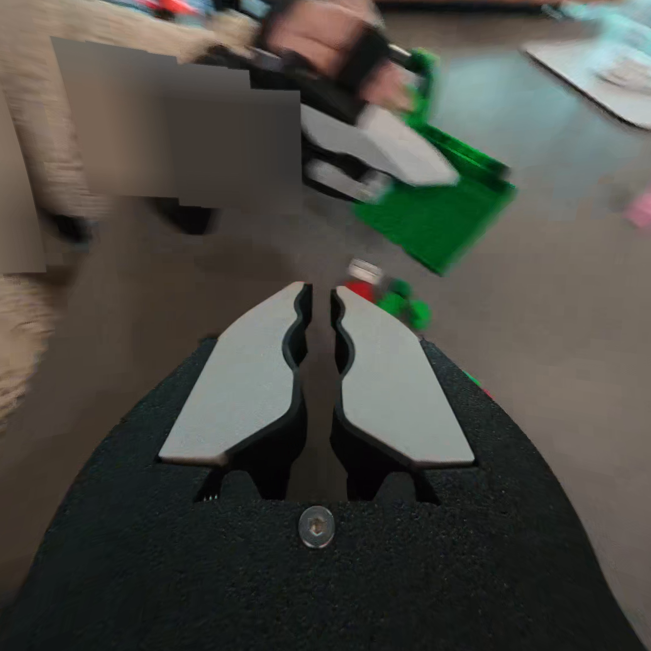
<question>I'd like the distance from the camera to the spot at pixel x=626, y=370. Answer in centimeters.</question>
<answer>Around 19.3 cm.</answer>
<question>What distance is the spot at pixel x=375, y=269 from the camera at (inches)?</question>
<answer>Around 8.5 in.</answer>
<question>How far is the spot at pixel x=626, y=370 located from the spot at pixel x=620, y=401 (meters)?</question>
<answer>Around 0.023 m.</answer>
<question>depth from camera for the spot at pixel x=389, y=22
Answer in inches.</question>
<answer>Around 18.9 in.</answer>
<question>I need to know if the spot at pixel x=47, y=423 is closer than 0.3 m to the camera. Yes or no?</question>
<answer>Yes.</answer>
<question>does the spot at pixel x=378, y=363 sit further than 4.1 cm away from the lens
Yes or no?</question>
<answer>Yes.</answer>
